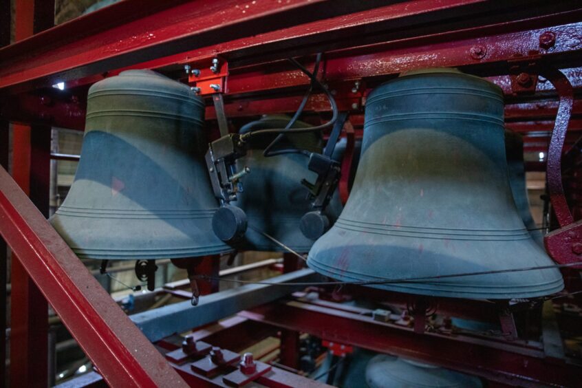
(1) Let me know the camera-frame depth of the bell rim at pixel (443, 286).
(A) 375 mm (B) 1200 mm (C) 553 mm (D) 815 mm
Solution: B
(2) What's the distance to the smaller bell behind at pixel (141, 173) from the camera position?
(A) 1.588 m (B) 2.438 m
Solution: A
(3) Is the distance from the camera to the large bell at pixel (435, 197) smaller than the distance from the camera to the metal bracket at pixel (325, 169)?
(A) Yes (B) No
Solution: A
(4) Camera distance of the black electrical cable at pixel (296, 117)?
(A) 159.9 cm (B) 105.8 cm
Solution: A
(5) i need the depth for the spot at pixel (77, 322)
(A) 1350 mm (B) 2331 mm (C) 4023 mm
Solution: A
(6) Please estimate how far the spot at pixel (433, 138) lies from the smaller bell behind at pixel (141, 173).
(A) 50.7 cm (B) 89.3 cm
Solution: B
